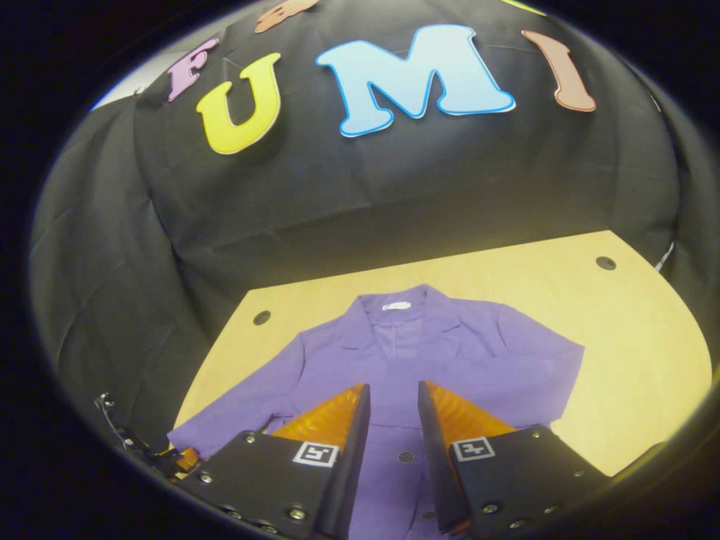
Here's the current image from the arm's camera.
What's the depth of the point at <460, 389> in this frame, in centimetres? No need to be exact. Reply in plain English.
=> Relative to the camera, the point at <460, 389> sits at a depth of 25cm.
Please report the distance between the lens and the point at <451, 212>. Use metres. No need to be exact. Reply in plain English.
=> The camera sees the point at <451, 212> at a depth of 0.50m.
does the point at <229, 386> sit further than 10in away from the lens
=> Yes
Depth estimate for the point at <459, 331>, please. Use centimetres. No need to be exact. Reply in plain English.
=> The point at <459, 331> appears at a camera distance of 35cm.
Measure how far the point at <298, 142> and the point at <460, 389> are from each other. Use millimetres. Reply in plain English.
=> The point at <298, 142> and the point at <460, 389> are 596mm apart.
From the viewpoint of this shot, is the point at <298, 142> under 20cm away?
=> No
